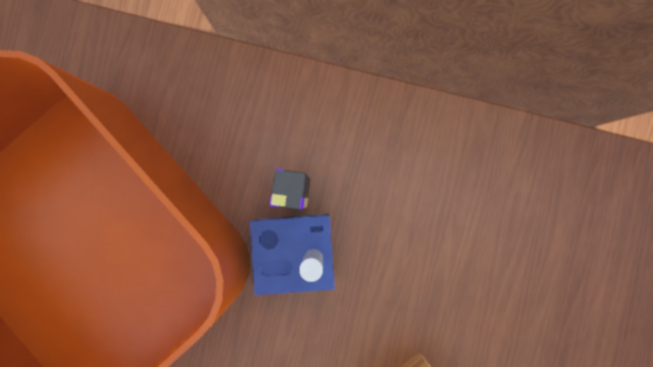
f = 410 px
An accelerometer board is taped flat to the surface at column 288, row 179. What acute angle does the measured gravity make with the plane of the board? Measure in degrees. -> 90
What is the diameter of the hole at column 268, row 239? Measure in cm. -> 1.8
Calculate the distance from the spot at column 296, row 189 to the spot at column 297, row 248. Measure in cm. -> 7.9
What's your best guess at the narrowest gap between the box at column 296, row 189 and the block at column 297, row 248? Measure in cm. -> 0.9
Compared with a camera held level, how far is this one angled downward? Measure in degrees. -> 88
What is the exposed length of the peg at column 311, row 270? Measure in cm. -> 6.3
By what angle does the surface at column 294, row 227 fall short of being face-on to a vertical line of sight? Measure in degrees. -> 0
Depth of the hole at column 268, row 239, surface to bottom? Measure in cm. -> 0.8
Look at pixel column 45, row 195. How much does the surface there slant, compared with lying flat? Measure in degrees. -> 0
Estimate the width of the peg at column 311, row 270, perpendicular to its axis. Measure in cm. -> 1.8
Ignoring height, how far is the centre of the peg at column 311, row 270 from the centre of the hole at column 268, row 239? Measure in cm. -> 4.6
